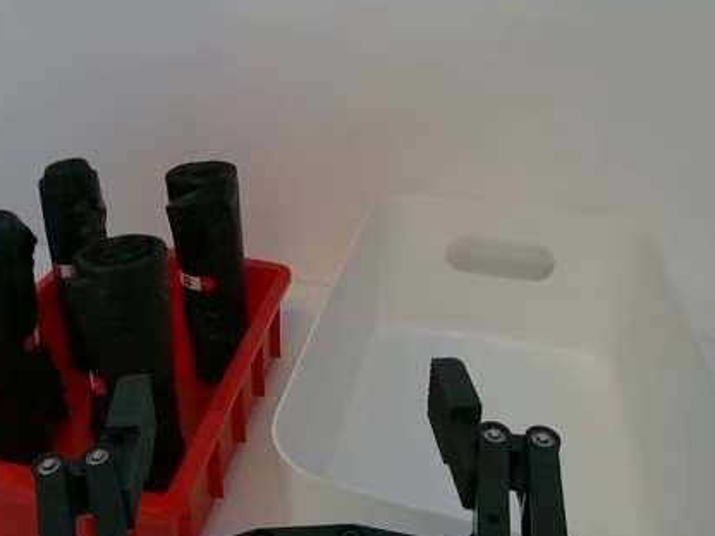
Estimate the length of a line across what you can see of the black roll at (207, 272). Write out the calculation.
Actual size ≈ 4.1 cm
Edges: (181, 275), (242, 270)
Size in the image = sqrt((242 - 181)^2 + (275 - 270)^2) = 61 px
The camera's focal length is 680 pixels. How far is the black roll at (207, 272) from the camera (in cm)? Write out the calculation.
Depth = focal length * actual size / size in the image = 680 * 4.1 / 61 = 45.7 cm
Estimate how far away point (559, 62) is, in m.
0.490
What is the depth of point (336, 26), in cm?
52.8
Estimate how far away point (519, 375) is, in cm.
48.7
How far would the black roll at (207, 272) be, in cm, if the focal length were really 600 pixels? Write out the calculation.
Depth = focal length * actual size / size in the image = 600 * 4.1 / 61 = 40.3 cm
